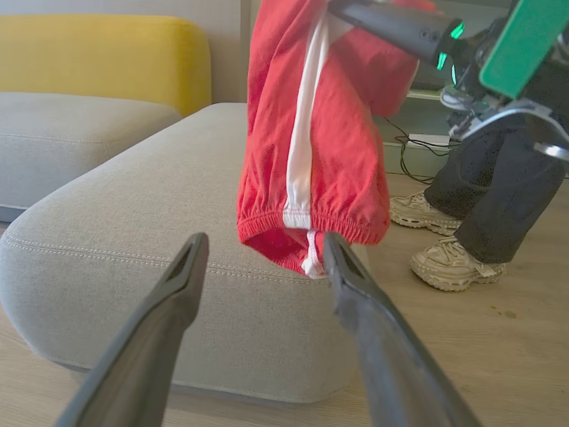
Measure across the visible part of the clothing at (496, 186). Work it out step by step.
Actual size ≈ 28.9 cm
Endpoints: (462, 144), (530, 227)
Apparent size = √((530 - 462)² + (227 - 144)²) = 107 px
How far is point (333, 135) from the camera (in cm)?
19.4
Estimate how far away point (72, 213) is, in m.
0.42
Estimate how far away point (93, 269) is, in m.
0.38
